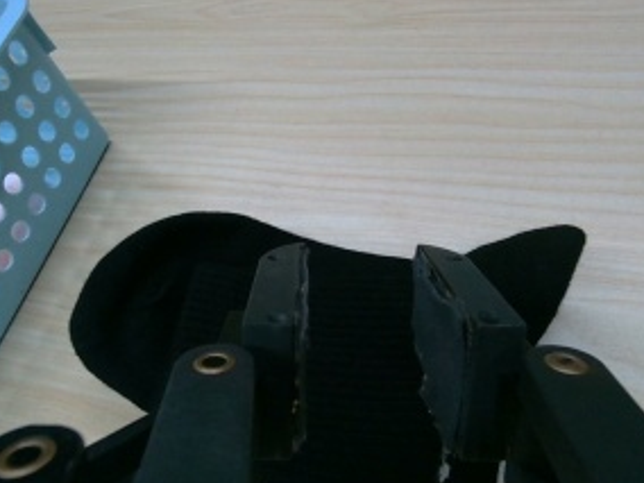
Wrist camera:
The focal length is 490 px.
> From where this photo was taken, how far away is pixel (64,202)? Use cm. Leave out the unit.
24.2
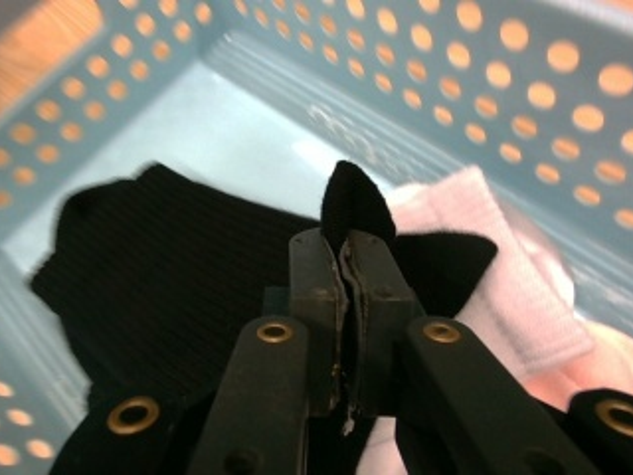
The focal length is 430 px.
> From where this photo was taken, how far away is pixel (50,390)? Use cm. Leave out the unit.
17.3
